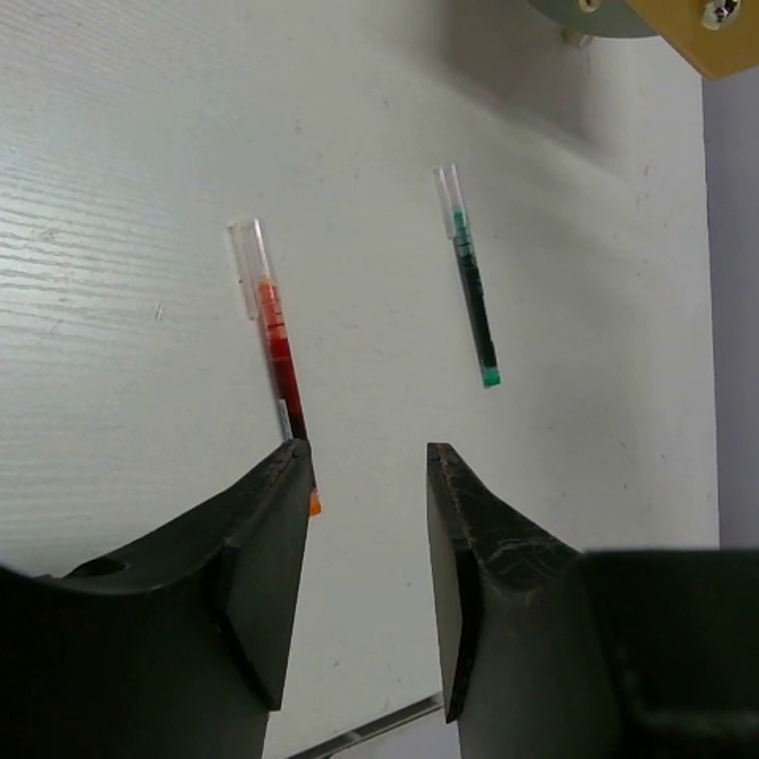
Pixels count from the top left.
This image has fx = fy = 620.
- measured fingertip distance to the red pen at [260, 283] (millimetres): 161
